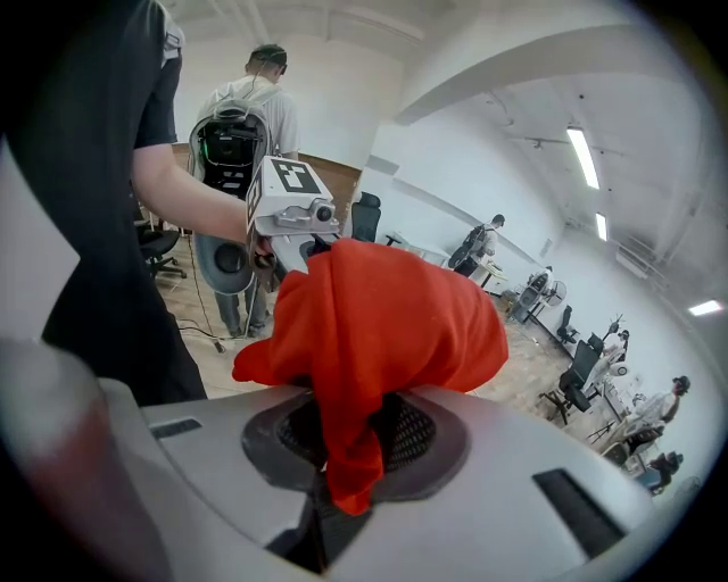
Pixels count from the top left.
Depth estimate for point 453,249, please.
About 10.3 feet
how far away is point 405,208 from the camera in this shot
About 8.2 feet
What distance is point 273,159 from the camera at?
About 0.5 feet
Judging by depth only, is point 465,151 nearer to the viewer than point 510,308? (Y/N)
Y
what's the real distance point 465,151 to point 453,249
About 5.9 feet
